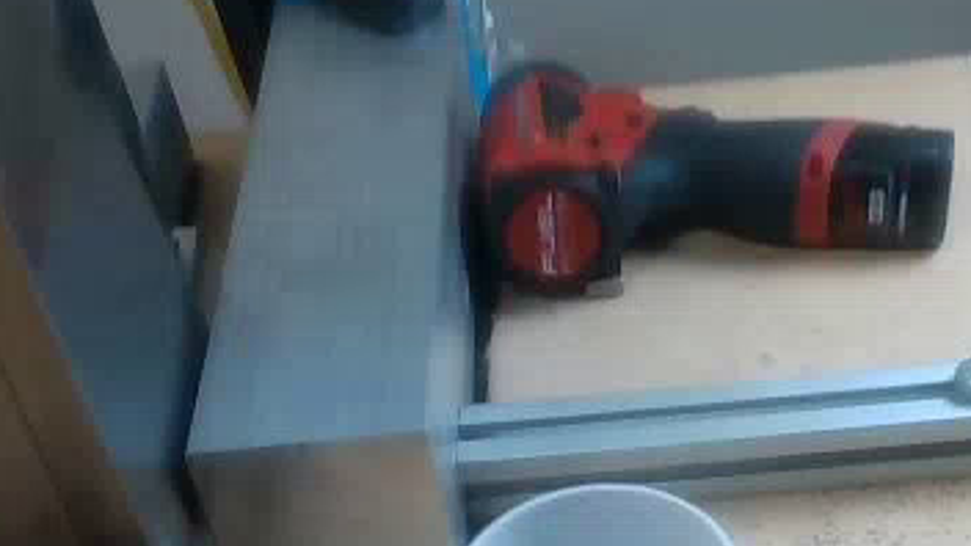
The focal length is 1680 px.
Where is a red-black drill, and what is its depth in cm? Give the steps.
Location: (591, 172)
Endpoints: (481, 168), (940, 234)
Apparent size = sqrt((940 - 481)**2 + (234 - 168)**2) = 464 px
True size ~ 18.4 cm
Distance from the camera = focal length * true size / apparent size = 1680 * 18.4 / 464 = 66.6 cm
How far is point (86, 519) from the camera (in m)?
0.489
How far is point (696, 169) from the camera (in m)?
0.683
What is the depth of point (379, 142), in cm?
64.6
